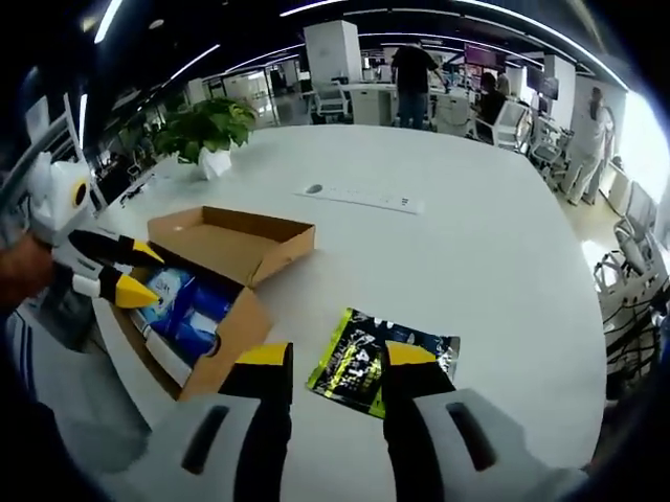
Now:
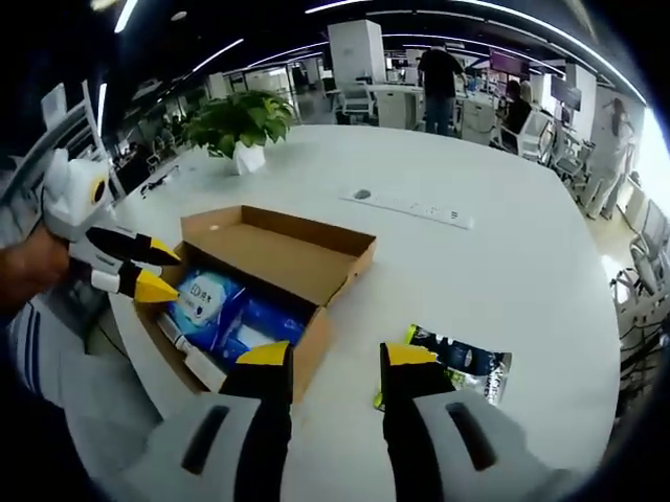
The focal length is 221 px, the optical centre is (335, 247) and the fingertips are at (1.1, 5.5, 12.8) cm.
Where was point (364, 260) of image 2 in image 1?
[300, 247]
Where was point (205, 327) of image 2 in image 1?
[165, 316]
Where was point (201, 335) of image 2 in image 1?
[161, 322]
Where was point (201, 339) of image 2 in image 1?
[159, 324]
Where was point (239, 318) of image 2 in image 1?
[192, 306]
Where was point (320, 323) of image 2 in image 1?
[249, 304]
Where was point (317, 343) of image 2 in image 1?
[250, 323]
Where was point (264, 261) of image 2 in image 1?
[215, 255]
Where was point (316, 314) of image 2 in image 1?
[240, 294]
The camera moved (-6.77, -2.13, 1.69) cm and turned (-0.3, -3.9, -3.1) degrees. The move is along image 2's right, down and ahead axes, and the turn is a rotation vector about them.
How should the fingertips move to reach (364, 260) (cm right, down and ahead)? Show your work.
Match in image 1: (300, 247)
Lens distortion: small
With the camera's turn undone = (300, 247) rotated by (0.3, 3.9, 3.1) degrees = (315, 244)
Parallax in x = 315 - 364 = -49 px
Pixels from centre = 315 - 335 = -20 px
Depth = (focal length * move right - pixels from centre * move ahead) / parallax = (221 * (-6.77) - (-20) * 1.69) / (-49) = (-1496.17 - (-33.8)) / (-49) = -1462.37 / (-49) = 29.8 cm
Right of the camera = (x - centre x) * depth / focal length = (364 - 335) * 29.8 / 221 = 3.9 cm
Down from the camera = (y - centre y) * depth / focal length = (260 - 247) * 29.8 / 221 = 1.8 cm
Offset = (right, down, depth) - fingertips = (3.9, 1.8, 29.8) - (1.1, 5.5, 12.8) = (2.8, -3.7, 17.0) cm
Between the fingers? no
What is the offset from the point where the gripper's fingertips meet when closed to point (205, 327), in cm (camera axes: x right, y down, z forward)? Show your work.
Match in image 1: (165, 316)
Lens distortion: large, but it has little effect on this depth
With the camera's turn undone = (165, 316) rotated by (0.3, 3.9, 3.1) degrees = (185, 303)
Parallax in y = 303 - 327 = -24 px
Pixels from centre = 303 - 247 = 56 px
Depth = (focal length * move down - pixels from centre * move ahead) / parallax = (221 * (-2.13) - 56 * 1.69) / (-24) = (-470.73 - 94.64) / (-24) = -565.37 / (-24) = 23.6 cm
Right of the camera ≈ -16.8 cm
Down from the camera ≈ 10.5 cm
Offset = (right, down, depth) - fingertips = (-16.8, 10.5, 23.6) - (1.1, 5.5, 12.8) = (-17.9, 5.0, 10.8) cm
Between the fingers? no
